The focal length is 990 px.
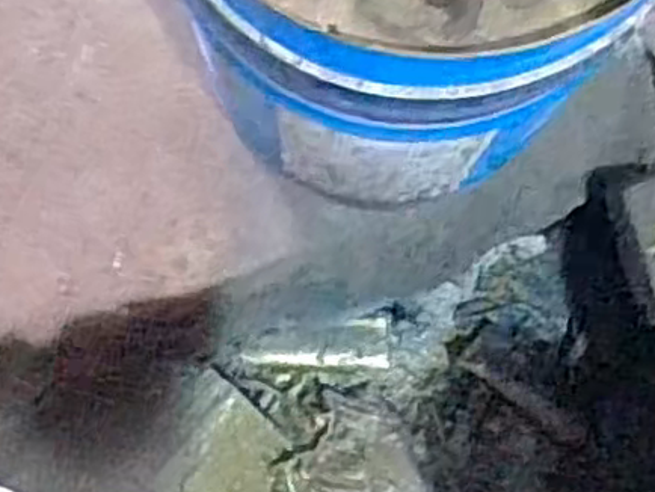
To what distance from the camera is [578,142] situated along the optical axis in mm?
802

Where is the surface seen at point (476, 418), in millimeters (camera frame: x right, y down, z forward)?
(146, 171, 973)

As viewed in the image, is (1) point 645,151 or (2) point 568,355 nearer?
(1) point 645,151

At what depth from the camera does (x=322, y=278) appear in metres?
0.787

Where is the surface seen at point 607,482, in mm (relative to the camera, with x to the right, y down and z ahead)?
(261, 221, 923)

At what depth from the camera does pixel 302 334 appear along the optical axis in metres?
0.924

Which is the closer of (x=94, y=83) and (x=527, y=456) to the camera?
(x=94, y=83)

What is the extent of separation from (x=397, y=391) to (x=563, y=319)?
0.188 m

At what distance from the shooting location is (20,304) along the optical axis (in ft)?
2.402

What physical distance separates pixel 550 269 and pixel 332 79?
0.640 meters

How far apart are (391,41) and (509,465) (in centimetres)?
63.5

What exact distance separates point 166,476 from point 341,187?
1.212ft

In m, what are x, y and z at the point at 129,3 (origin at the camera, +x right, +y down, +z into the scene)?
(-0.154, -0.187, 0.774)

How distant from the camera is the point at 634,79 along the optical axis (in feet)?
2.553

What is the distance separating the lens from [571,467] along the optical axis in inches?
37.04

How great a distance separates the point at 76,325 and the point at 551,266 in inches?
20.31

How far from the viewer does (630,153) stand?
79.0 cm

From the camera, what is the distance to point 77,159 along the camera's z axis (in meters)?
0.757

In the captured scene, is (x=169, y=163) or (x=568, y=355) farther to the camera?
(x=568, y=355)

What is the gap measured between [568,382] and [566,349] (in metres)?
0.035

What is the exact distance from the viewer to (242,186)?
0.744 meters
